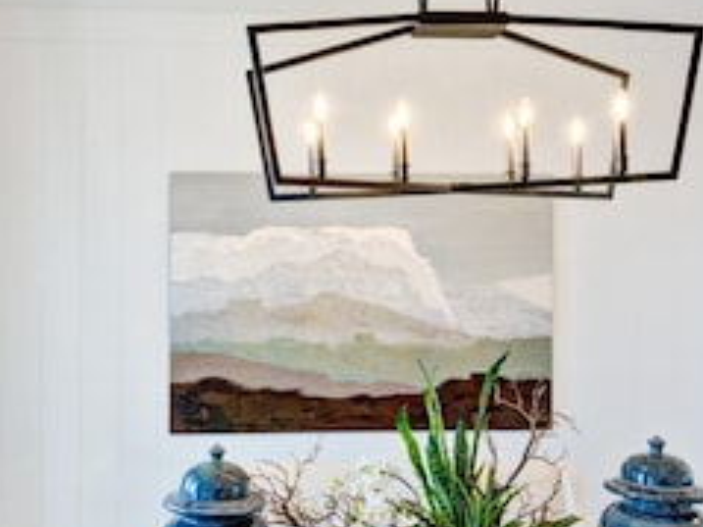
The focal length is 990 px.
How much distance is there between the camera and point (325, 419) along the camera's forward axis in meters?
3.92

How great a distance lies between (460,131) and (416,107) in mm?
205

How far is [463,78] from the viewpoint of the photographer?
4087 millimetres

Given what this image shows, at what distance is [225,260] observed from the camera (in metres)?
3.91

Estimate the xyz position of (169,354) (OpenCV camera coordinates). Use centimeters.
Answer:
(-73, 37, 390)

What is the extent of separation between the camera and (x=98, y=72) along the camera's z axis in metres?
3.94

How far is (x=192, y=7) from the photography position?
3.89 metres

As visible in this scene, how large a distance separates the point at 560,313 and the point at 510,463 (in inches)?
27.5

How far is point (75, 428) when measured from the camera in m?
3.86

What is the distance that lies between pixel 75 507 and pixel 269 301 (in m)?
1.12

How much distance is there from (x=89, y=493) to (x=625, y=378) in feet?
7.30

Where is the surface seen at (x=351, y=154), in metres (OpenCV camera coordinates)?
(0.00, -0.43, 4.02)

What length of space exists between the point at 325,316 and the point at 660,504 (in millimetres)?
2132

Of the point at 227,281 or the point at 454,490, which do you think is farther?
the point at 227,281

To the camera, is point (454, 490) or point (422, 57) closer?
point (454, 490)

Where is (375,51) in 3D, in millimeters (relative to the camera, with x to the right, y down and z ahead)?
(91, -854, 4067)

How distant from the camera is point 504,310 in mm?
4023

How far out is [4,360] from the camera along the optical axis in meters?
3.84

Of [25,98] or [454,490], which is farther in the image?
[25,98]

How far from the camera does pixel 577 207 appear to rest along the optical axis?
405 cm

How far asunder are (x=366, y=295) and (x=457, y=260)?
0.40m
